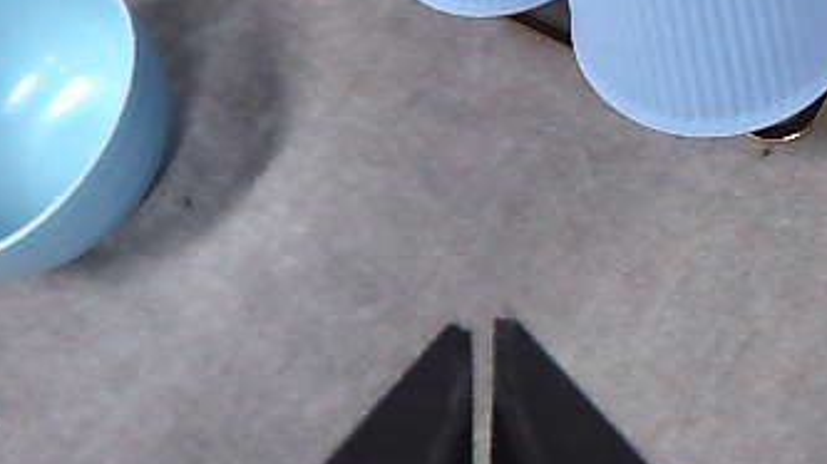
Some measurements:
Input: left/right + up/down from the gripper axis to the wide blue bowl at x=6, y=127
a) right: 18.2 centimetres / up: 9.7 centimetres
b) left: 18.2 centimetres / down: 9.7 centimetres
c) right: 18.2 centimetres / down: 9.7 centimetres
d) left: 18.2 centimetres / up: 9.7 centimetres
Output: b) left: 18.2 centimetres / down: 9.7 centimetres
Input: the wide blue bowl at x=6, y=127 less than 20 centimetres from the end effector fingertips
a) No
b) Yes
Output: a) No
